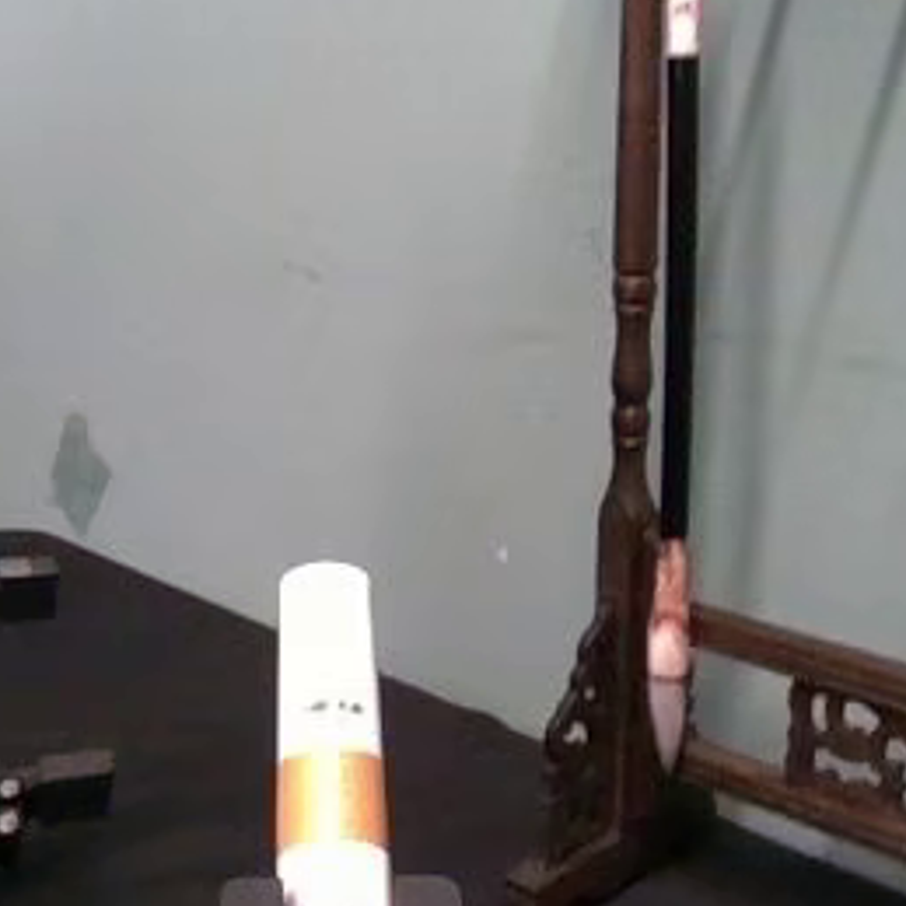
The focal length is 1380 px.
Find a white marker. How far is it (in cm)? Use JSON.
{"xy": [334, 844], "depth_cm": 16.2}
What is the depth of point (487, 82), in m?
0.52
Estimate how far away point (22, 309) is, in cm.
82.6
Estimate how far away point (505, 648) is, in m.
0.57
